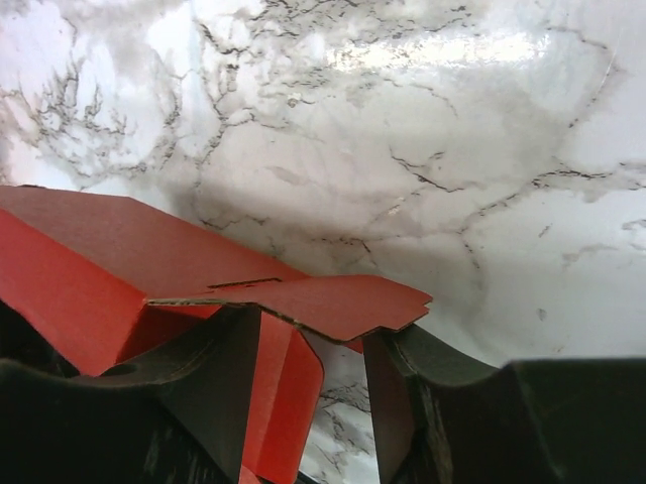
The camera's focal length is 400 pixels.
Say which is more distant from the camera: the spot at (322, 243) or the spot at (563, 65). Tell me briefly.

The spot at (322, 243) sits farther back.

Depth estimate for the spot at (355, 383), please. Roughly is fine. Tell me briefly.

About 0.19 meters from the camera.

In terms of depth, which comes first from the camera: the spot at (416, 79) or the spot at (73, 273)? Tell me briefly.

It's the spot at (73, 273).

Say which is more distant from the camera: the spot at (489, 45) or the spot at (361, 147). Tell me briefly.

The spot at (361, 147) is farther.

Roughly how far is the spot at (361, 147) from the spot at (73, 273) in the actual scene? Roughly is fine. Tell me briefly.

roughly 0.11 meters

If you measured straight from the spot at (563, 65) to the spot at (355, 383) with a ruler, what would you get? Roughly is fine. Tell me briefly.

Best guess: 0.15 meters.

